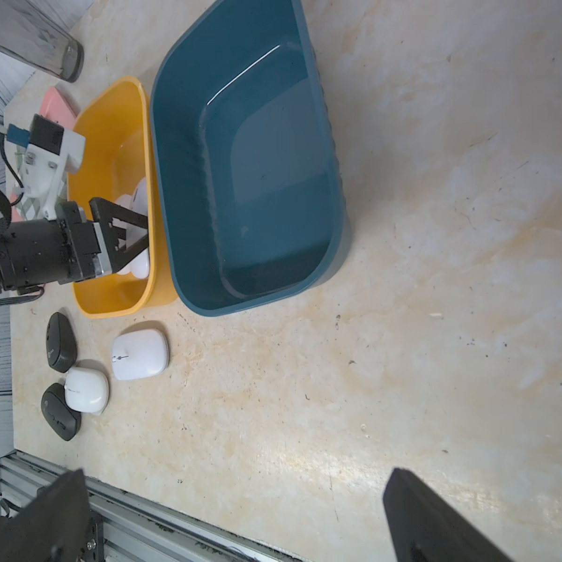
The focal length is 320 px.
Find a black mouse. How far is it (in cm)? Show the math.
Position in the image: (62, 418)
Opposite edges: (46, 389), (74, 435)
Size in pixels = √((74 − 46)² + (435 − 389)²) = 54 px
Real size ≈ 8.5 cm
Distance from the camera = focal length × real size / size in pixels = 320 × 8.5 / 54 = 50.4 cm
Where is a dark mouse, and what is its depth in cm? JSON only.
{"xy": [59, 334], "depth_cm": 50.0}
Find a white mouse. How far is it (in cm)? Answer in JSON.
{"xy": [87, 381], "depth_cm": 45.9}
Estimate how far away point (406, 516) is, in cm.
8.1
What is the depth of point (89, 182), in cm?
41.1
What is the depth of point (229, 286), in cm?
32.4
